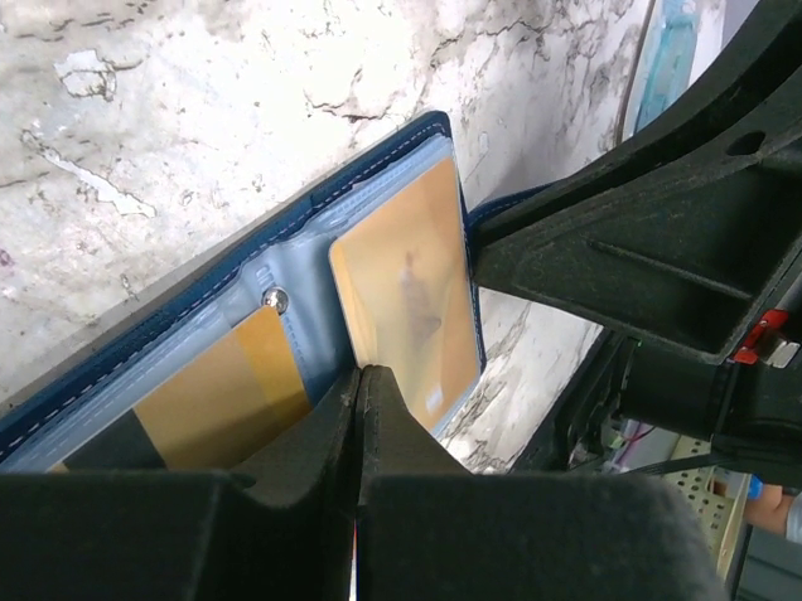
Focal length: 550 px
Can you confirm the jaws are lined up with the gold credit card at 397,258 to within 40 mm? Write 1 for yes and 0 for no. 1
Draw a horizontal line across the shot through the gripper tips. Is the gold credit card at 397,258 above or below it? above
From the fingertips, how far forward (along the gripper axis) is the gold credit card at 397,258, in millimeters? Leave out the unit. 26
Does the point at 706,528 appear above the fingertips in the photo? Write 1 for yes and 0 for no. 0
